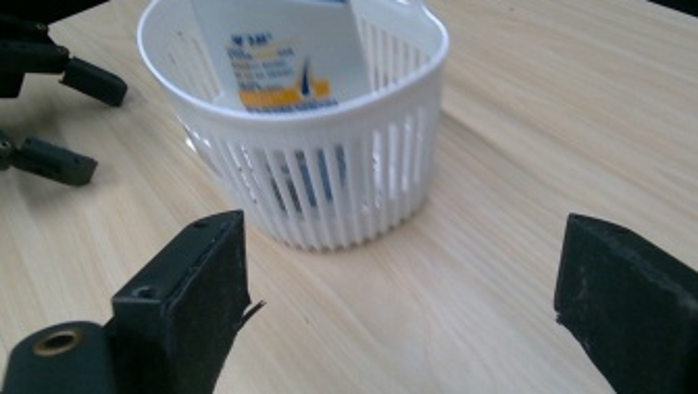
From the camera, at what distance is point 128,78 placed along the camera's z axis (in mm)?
381

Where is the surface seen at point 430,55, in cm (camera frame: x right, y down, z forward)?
(4.0, -7.0, 22.4)

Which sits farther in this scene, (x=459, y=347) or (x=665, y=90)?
(x=665, y=90)

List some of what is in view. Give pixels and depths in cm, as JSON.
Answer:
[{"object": "basket", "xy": [355, 178], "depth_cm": 20.6}, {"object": "bottle", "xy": [269, 38], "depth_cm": 16.0}]

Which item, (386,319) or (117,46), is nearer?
(386,319)

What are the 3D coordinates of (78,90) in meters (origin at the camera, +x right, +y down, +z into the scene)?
(-0.223, -0.087, 0.376)

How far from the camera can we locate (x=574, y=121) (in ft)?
0.98

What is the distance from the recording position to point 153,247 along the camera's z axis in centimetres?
26.6

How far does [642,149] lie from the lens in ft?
0.91

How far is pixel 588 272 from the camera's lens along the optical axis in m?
0.09

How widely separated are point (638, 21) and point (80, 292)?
44.7 centimetres

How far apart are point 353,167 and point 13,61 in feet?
0.85

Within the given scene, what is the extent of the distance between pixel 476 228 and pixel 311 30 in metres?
0.15

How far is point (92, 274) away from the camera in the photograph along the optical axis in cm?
25.8

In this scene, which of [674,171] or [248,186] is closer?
[248,186]

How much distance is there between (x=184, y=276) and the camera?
7.2cm

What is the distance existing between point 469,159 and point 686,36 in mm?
221

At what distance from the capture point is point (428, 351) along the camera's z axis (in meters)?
0.21
